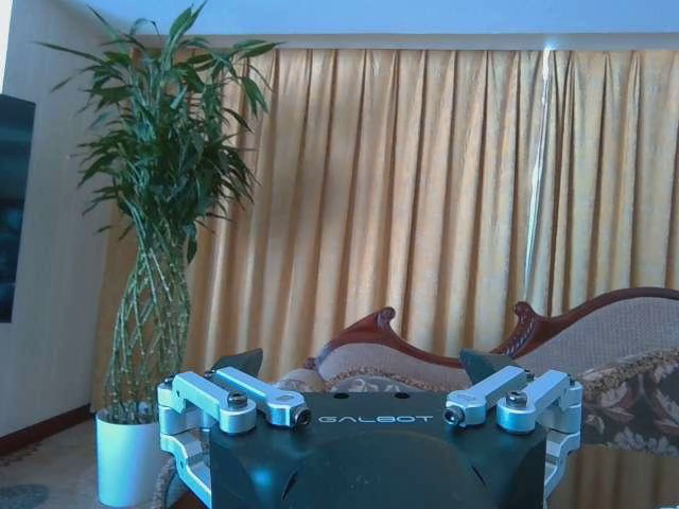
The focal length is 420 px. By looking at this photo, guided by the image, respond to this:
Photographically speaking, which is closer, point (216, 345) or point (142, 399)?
point (142, 399)

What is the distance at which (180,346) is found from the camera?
185.1 cm

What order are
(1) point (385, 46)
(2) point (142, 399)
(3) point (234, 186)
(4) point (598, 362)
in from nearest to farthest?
(4) point (598, 362) < (2) point (142, 399) < (3) point (234, 186) < (1) point (385, 46)

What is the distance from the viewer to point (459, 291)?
2.27m

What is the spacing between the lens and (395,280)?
2.34 m

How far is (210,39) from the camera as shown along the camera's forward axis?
2392 millimetres

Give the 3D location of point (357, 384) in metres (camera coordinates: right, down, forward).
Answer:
(0.057, 0.452, 1.518)

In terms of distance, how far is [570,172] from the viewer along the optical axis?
2246mm

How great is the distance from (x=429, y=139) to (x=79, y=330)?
91.11 inches

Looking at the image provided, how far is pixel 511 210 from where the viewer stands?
7.359ft

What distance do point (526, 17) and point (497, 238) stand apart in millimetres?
1067

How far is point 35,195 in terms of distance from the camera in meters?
2.10

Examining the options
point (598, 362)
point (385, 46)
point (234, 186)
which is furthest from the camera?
point (385, 46)

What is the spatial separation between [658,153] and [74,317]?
3.35m

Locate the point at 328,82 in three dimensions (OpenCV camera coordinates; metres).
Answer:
(-0.077, -1.050, 2.453)

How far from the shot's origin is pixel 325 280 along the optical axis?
2412mm

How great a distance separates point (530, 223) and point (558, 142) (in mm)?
471

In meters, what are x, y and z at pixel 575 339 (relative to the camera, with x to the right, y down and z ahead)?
(0.935, 0.318, 1.656)

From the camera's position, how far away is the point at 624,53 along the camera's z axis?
2245mm

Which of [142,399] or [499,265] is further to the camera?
[499,265]

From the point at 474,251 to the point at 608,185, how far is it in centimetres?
79.1

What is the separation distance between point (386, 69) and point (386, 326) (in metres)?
1.51

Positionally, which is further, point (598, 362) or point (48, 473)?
point (48, 473)
